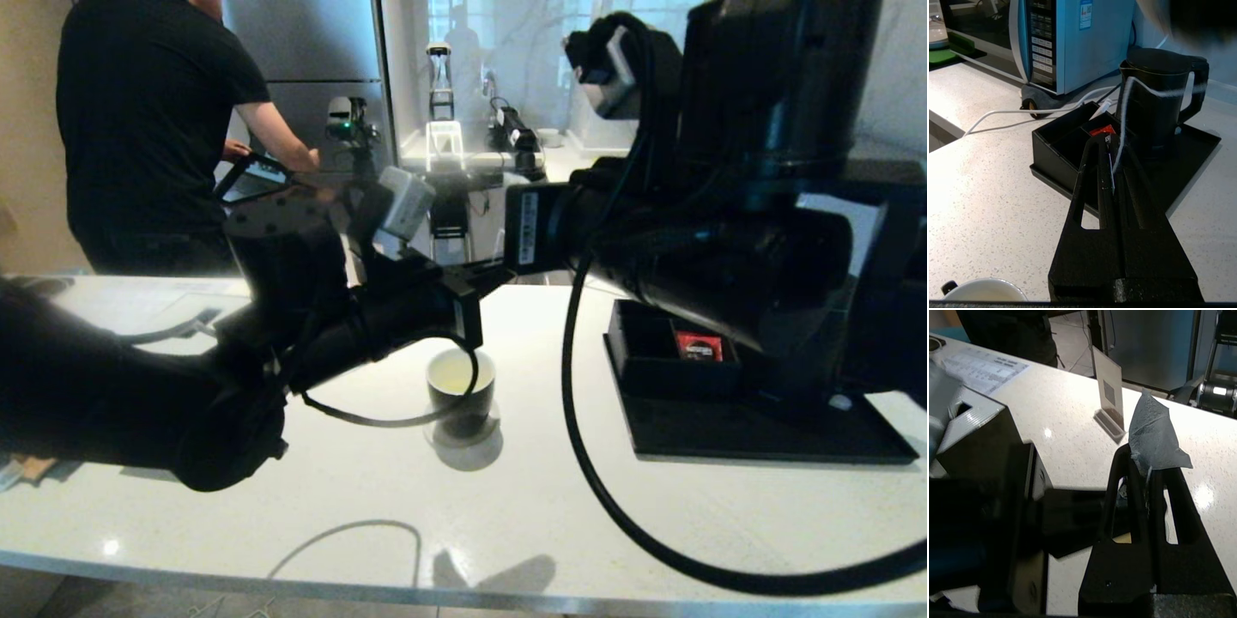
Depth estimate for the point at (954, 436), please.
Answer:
456 millimetres
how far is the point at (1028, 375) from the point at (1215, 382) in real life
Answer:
872 millimetres
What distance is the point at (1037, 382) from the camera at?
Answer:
809 millimetres
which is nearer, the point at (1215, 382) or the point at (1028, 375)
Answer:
the point at (1028, 375)
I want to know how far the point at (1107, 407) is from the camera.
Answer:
647 millimetres
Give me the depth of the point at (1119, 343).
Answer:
2039 millimetres
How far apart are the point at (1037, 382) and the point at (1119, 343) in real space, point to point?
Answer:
1430 millimetres
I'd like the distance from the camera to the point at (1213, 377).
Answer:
1394 millimetres
